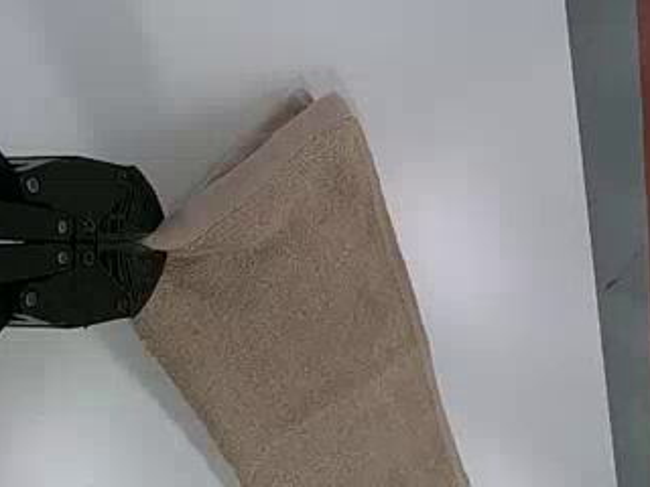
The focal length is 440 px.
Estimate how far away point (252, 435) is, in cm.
31.6
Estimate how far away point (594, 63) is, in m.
1.556
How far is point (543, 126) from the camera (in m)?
0.359
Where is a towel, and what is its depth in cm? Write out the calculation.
Position in the image: (279, 327)
Opposite edges: (158, 362), (408, 284)
Apparent size = sqrt((408 - 158)^2 + (362 - 284)^2) = 262 px
Real size ≈ 18.9 cm
Distance = focal length * real size / apparent size = 440 * 18.9 / 262 = 31.7 cm
